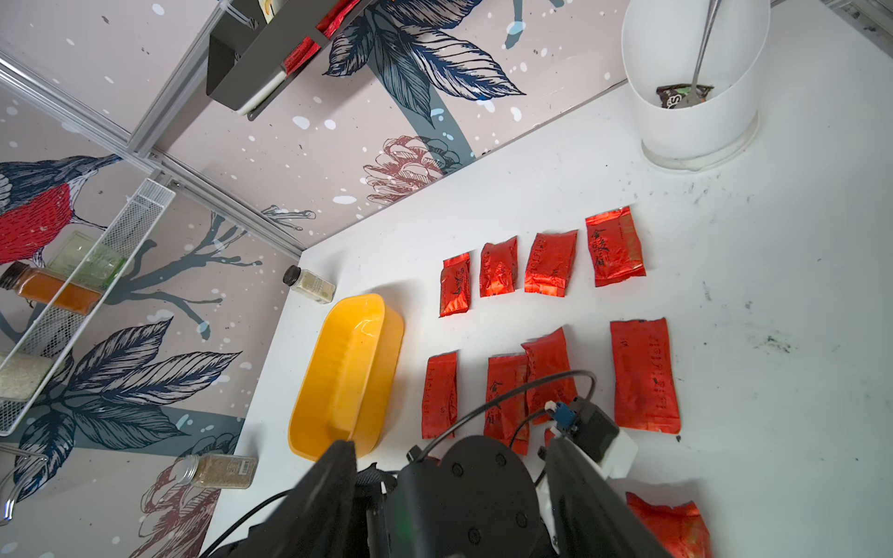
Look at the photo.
If we only count the gripper's forward direction, how far is the white cup at (x=683, y=134) from the fingertips? Tell me briefly.
=> About 31.3 centimetres, forward only.
Side offset from my fingertips to the white cup at (x=683, y=134)? Answer in a sentence.
=> It comes to 25.8 centimetres to the right.
vertical gripper-frame offset to the white cup at (x=683, y=134)? Answer in a sentence.
=> Go 6.4 centimetres up.
